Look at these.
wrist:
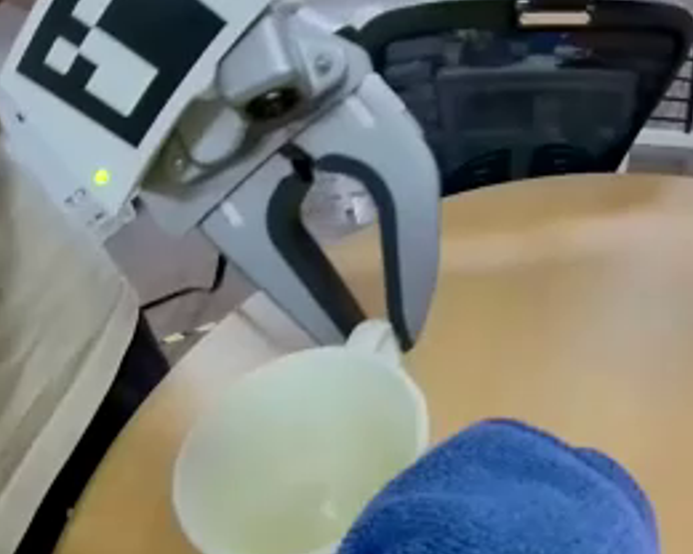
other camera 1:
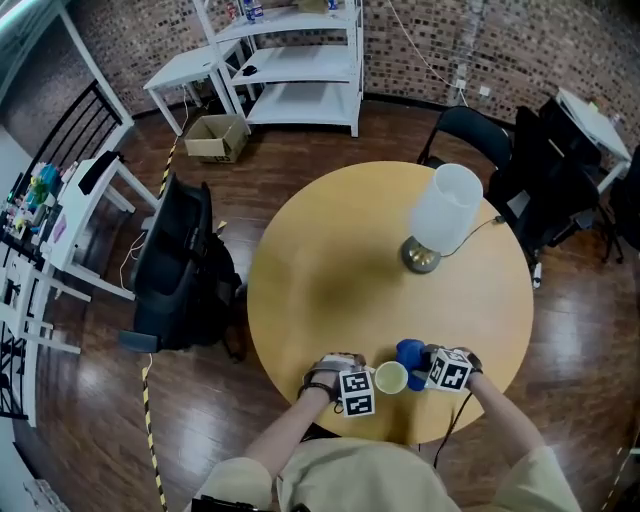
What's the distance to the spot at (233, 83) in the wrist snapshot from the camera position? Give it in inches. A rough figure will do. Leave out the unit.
5
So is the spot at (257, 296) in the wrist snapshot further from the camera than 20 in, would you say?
No.
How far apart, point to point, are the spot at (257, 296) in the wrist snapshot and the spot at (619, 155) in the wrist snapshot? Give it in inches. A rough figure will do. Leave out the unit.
29
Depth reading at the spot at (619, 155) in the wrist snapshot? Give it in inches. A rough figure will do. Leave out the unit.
28
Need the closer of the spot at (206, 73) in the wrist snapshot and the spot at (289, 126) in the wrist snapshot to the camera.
spot at (206, 73) in the wrist snapshot
